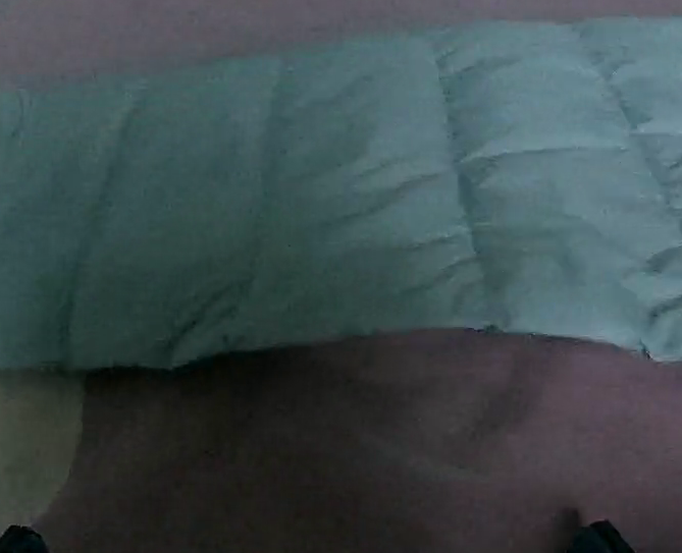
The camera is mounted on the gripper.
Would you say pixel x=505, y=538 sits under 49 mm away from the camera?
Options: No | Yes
No
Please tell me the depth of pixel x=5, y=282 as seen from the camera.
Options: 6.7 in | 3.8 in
6.7 in
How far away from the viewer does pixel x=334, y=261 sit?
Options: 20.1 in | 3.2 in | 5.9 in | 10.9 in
5.9 in
